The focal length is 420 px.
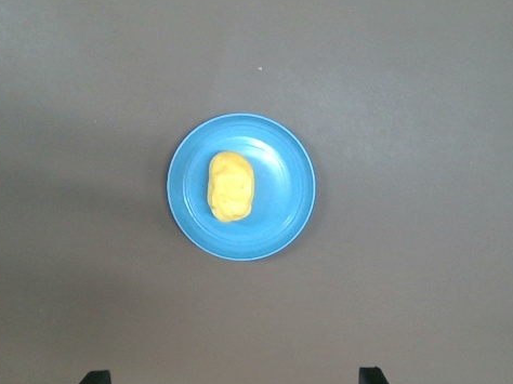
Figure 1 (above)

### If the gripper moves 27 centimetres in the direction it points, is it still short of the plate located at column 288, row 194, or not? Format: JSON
{"answer": true}

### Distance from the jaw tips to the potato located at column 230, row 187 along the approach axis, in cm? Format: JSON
{"answer_cm": 36.6}

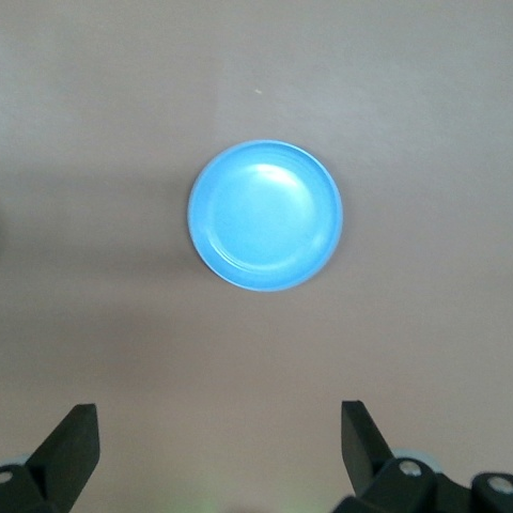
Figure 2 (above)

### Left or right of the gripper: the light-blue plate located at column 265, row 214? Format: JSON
{"answer": "right"}

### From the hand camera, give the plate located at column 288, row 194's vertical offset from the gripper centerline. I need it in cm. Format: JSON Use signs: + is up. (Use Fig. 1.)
{"up_cm": 5.2}

